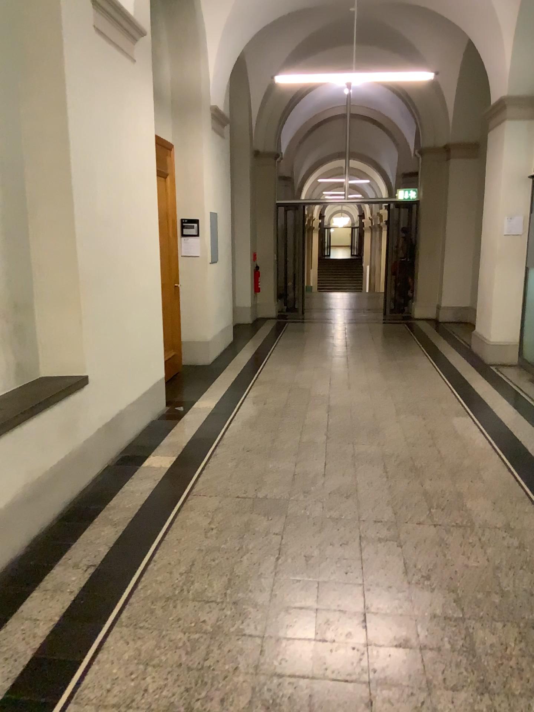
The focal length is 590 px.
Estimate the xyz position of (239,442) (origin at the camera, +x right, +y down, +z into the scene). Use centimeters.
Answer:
(-20, 70, 443)

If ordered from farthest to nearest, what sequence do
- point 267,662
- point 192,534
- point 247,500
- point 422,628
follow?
point 247,500 → point 192,534 → point 422,628 → point 267,662

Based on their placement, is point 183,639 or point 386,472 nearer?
point 183,639

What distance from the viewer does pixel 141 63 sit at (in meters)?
4.57

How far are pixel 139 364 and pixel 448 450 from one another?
244 centimetres

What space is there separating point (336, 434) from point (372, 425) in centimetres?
36

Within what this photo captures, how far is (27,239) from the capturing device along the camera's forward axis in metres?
3.40

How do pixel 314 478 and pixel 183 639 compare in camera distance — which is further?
pixel 314 478

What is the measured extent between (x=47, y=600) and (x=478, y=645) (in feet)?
5.79

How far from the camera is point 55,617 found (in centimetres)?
242

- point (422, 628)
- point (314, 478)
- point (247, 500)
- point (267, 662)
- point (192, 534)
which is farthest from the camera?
point (314, 478)

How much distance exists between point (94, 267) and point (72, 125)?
0.86 m

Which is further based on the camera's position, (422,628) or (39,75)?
(39,75)

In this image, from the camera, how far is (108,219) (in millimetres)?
4012

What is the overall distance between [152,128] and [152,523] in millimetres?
3339

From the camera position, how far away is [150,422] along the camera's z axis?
4844 millimetres

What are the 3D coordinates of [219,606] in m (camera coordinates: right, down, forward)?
(-0.20, 1.09, 2.51)

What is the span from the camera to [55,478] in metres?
3.31

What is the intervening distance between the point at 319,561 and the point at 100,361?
1.97 metres

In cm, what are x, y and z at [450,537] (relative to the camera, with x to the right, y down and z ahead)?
(95, 97, 305)

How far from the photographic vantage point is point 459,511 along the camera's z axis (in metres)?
3.31

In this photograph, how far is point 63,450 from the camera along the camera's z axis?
11.1 ft

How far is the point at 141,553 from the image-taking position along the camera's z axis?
114 inches
